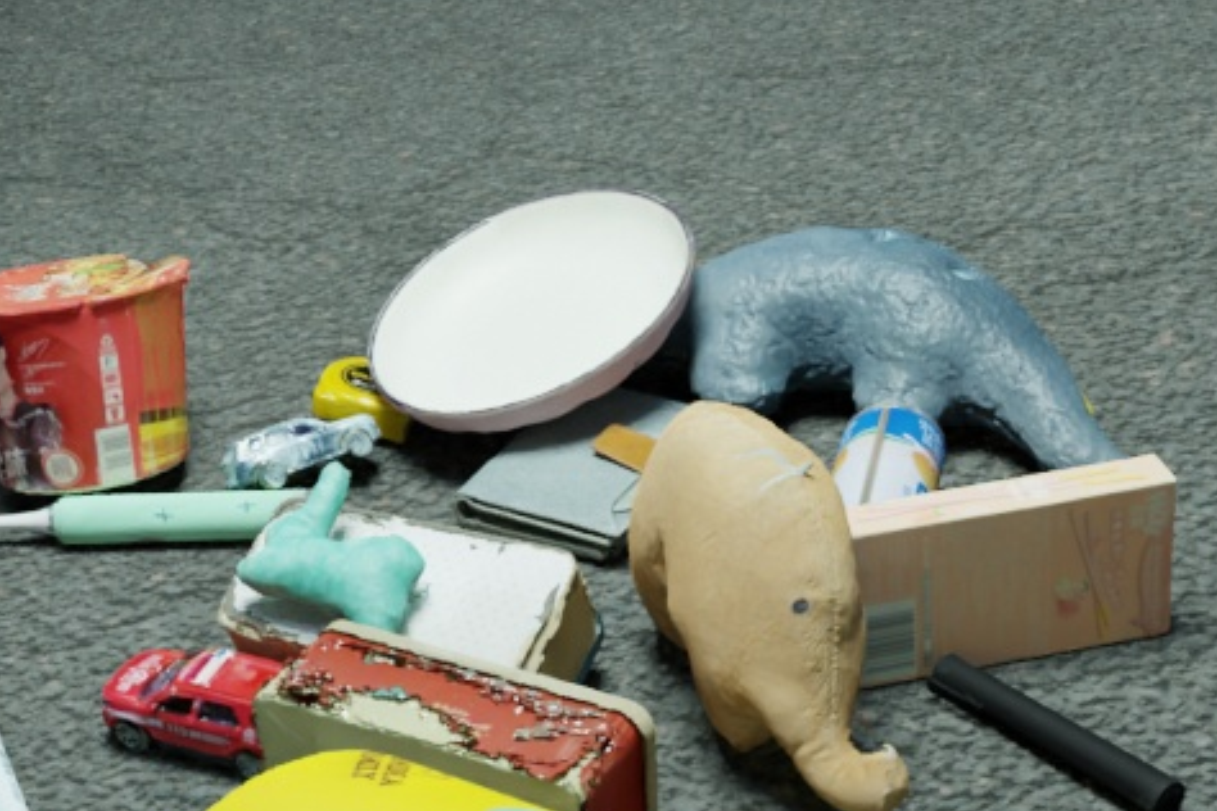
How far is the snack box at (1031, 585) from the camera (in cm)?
108.1
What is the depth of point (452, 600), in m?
1.083
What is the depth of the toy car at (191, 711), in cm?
110.7
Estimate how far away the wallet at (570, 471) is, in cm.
124.9
